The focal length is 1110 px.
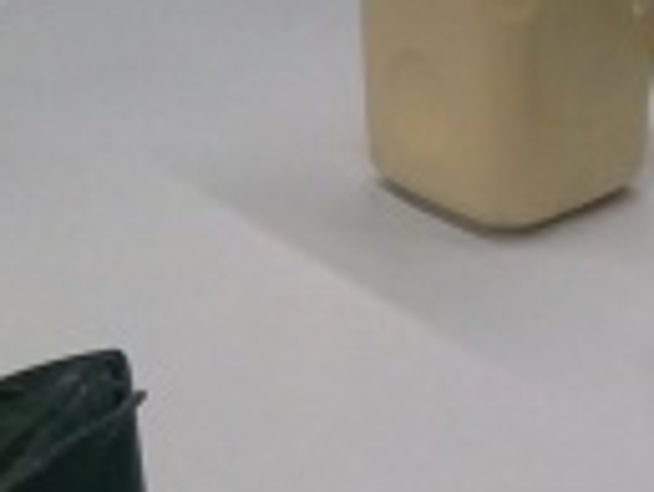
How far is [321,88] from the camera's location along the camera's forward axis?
1.684 feet

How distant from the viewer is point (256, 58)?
1.817 ft

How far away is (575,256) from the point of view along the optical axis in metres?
0.358

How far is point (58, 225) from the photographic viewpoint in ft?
1.302

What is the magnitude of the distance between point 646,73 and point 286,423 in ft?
0.587

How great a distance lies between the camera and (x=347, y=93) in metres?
0.508

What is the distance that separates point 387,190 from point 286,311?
9.3 cm

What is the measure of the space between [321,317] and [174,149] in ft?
0.475

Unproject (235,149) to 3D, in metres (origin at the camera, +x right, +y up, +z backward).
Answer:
(-0.032, 0.037, -0.450)

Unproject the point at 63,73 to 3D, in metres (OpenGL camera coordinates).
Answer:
(-0.113, 0.076, -0.537)

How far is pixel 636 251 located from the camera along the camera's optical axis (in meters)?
0.358

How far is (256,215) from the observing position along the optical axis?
39.6cm

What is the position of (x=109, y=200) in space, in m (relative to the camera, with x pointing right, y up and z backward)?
(-0.073, 0.015, -0.412)

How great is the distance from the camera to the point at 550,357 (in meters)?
0.303

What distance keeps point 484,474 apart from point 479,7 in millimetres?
147

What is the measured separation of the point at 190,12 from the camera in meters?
0.626
